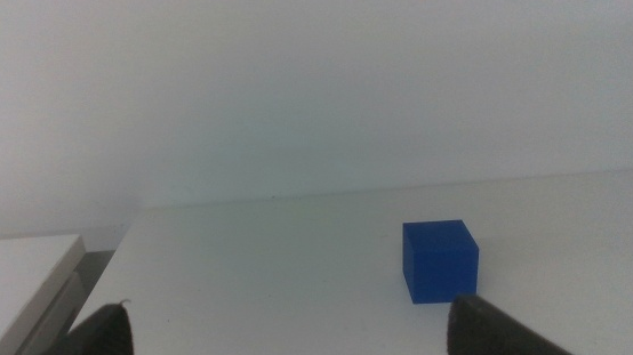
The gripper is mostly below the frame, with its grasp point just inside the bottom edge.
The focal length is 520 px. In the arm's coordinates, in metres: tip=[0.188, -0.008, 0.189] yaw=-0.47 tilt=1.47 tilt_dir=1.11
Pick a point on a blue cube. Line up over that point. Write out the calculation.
Blue cube: at (441, 260)
Where the gripper would land: below the image
Error right in the image ≈ 0.118 m
Error up in the image ≈ 0.244 m
Image right, in the arm's axes = (cos(yaw), sin(yaw)) = (cos(-0.47), sin(-0.47)) = (0.892, -0.453)
Image up, in the arm's axes = (-sin(yaw), cos(yaw)) = (0.453, 0.892)
Move = error right × image right + error up × image up = 0.118 × (0.892, -0.453) + 0.244 × (0.453, 0.892) = (0.216, 0.164) m
Target = tip + move = (0.188, -0.008) + (0.216, 0.164) = (0.404, 0.156) m
Distance to move = √(0.216² + 0.164²) = 0.271 m
Already lined up (within 0.02 m)? 0.271 ≥ 0.02, so no
